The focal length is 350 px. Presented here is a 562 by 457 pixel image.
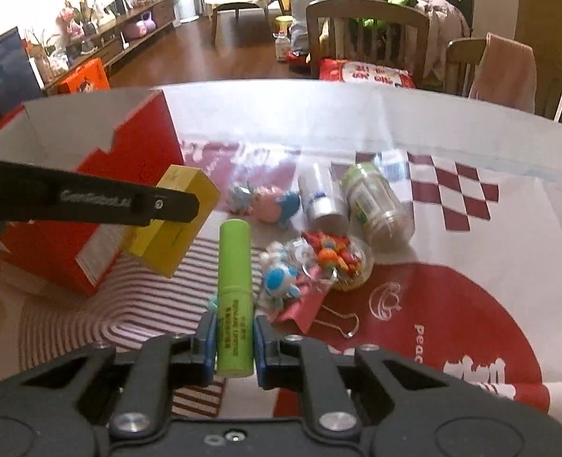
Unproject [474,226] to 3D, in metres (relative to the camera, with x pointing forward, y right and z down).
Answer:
(0.320, 0.200, -0.004)

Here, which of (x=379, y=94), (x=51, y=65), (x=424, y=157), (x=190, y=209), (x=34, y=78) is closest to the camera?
(x=190, y=209)

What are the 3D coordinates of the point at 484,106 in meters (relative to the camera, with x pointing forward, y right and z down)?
(0.502, 0.357, -0.209)

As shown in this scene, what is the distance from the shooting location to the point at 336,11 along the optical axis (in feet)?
3.51

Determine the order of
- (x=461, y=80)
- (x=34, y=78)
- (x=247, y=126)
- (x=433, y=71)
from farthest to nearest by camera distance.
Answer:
(x=34, y=78) → (x=433, y=71) → (x=461, y=80) → (x=247, y=126)

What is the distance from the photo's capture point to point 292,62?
2.40 metres

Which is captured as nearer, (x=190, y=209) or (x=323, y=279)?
(x=190, y=209)

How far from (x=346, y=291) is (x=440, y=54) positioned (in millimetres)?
1764

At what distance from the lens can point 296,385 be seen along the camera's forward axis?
9.3cm

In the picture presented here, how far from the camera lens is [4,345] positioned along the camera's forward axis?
0.24m

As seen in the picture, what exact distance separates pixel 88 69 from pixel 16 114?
7.939 ft

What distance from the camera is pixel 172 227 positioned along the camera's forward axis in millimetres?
212

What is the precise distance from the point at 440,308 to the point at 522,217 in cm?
17.7

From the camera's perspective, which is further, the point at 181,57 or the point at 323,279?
the point at 181,57

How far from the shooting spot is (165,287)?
0.29 m

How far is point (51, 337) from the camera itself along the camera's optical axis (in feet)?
0.82

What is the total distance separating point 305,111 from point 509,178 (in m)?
0.30

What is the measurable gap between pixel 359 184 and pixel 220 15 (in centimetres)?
443.8

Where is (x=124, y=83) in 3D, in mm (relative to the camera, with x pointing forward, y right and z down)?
(2588, -1300, -1260)

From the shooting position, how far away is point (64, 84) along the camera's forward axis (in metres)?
2.06

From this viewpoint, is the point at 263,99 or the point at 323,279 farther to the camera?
the point at 263,99

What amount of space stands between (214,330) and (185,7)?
4953 mm

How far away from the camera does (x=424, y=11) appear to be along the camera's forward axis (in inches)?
55.90
